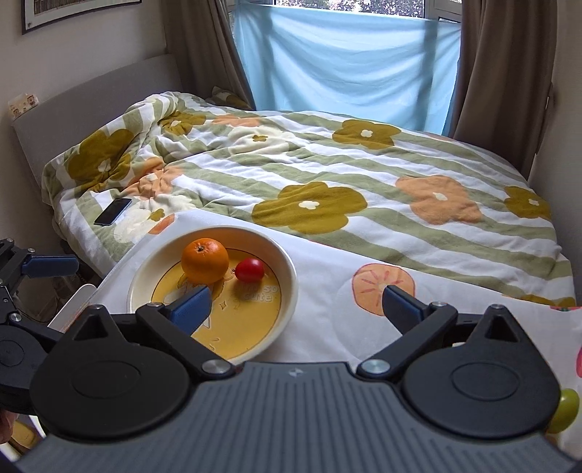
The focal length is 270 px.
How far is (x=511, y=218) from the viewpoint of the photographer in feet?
2.160

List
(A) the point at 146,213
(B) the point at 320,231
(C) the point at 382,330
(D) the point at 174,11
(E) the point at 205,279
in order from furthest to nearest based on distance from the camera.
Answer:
(D) the point at 174,11 → (A) the point at 146,213 → (B) the point at 320,231 → (E) the point at 205,279 → (C) the point at 382,330

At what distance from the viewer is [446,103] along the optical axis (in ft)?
3.982

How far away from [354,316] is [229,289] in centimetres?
14.8

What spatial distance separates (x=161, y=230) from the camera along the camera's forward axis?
39.6 cm

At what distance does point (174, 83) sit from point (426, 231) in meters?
1.588

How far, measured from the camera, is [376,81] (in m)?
1.287

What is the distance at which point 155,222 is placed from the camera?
2.293 feet

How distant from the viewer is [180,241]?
33.8 cm

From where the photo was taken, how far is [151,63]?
1189 mm

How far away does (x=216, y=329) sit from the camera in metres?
0.268

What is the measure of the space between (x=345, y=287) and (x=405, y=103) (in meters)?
1.350

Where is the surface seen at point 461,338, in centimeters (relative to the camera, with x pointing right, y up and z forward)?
(5.9, -4.0, 7.6)

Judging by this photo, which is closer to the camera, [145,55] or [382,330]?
[382,330]

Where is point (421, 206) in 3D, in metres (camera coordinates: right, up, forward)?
(0.364, 0.050, 0.714)

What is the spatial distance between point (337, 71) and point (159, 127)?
97.7cm

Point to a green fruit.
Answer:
(564, 409)

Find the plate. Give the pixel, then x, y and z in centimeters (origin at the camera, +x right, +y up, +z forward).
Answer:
(287, 277), at (-0.7, -5.9, 29.5)

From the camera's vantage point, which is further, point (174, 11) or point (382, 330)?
point (174, 11)
